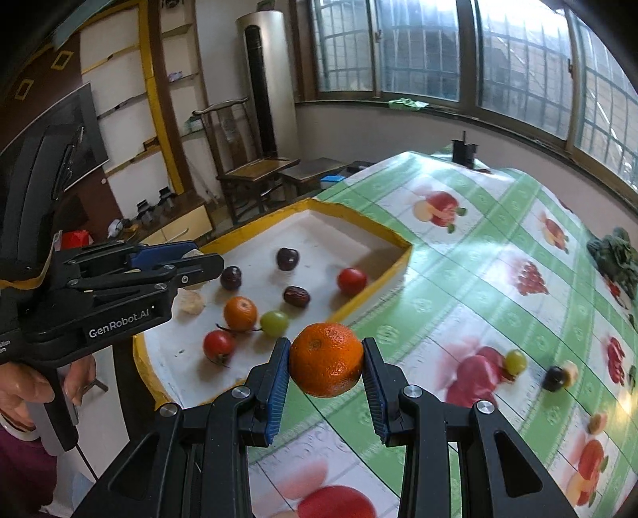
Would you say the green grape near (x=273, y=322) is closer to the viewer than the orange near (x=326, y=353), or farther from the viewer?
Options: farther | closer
farther
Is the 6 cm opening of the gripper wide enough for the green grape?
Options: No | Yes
Yes
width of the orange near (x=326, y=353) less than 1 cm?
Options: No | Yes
No
